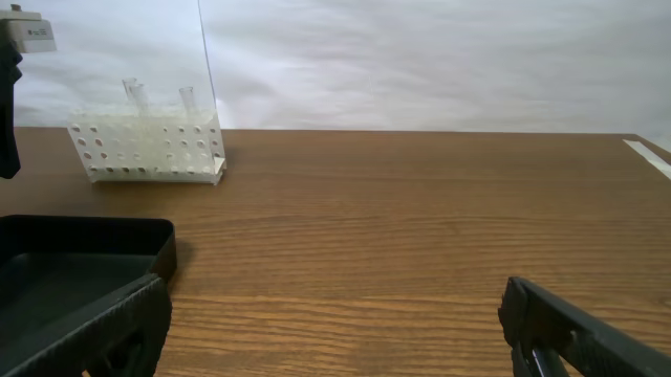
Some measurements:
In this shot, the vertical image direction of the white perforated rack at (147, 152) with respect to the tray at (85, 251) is up.
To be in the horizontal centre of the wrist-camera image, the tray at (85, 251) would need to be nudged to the right.
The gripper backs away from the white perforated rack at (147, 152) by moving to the right.
